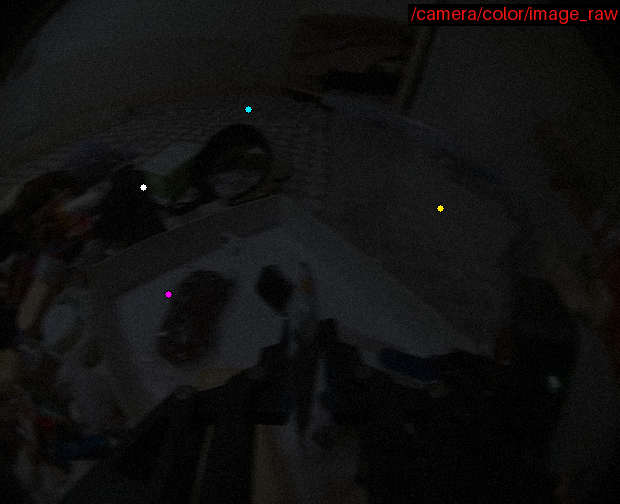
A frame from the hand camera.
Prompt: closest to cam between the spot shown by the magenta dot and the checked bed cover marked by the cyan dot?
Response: The spot shown by the magenta dot

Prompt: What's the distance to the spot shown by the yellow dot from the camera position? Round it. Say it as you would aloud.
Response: Twenty-two centimetres

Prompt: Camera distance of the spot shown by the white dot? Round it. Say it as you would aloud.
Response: Twenty-nine centimetres

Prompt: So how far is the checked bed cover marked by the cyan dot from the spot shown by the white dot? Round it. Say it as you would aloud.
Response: Seventy-eight centimetres

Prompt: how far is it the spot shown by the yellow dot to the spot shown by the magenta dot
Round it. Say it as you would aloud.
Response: Thirty-one centimetres

